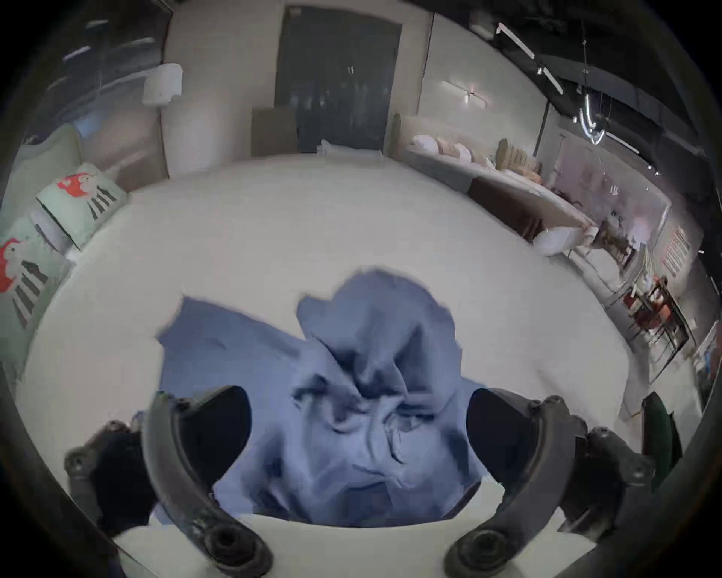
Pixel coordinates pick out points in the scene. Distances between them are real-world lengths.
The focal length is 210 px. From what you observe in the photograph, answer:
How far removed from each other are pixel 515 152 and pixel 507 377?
16.482ft

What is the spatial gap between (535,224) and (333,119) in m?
2.43

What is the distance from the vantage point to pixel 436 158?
192.1 cm

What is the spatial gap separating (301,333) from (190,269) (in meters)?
0.23

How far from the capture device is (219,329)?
0.20 m

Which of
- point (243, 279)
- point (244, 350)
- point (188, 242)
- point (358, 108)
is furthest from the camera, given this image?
point (358, 108)

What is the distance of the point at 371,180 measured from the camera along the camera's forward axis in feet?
2.25

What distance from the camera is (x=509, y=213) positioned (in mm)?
1282

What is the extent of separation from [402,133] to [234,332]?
297.6 cm

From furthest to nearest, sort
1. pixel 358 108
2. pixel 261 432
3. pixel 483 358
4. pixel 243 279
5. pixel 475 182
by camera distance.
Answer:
pixel 358 108 > pixel 475 182 > pixel 243 279 > pixel 483 358 > pixel 261 432

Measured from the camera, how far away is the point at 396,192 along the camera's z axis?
0.61 m

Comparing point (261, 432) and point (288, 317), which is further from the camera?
point (288, 317)

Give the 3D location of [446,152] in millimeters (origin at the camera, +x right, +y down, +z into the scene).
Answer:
(1078, -1723, 2221)

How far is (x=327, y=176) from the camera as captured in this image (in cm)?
66.8

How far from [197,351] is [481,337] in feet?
1.11

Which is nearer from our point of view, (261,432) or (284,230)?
(261,432)

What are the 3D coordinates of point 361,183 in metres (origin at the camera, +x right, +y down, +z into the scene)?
(0.001, -0.345, 0.646)

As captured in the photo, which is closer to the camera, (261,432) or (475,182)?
(261,432)

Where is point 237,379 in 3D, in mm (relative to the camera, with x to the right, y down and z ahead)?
(-118, 86, 169)

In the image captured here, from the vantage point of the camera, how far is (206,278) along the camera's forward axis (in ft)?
0.85

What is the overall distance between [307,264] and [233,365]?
0.18 metres

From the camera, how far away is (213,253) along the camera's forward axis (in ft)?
0.99

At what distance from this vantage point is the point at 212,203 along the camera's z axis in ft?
1.51
